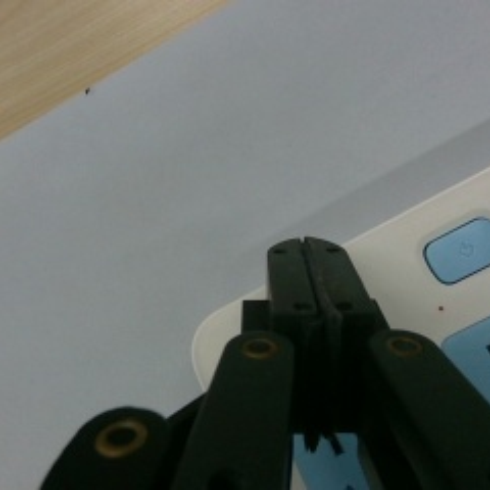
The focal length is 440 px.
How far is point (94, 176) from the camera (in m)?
0.169
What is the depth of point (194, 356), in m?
0.116
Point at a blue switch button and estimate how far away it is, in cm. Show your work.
Pixel: (466, 250)
Endpoints: (454, 228), (476, 272)
Size in the image = √((476 - 454)² + (272 - 228)²) = 49 px
True size ≈ 1.1 cm
Distance = focal length × true size / size in the image = 440 × 1.1 / 49 = 9.9 cm
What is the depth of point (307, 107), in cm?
15.5
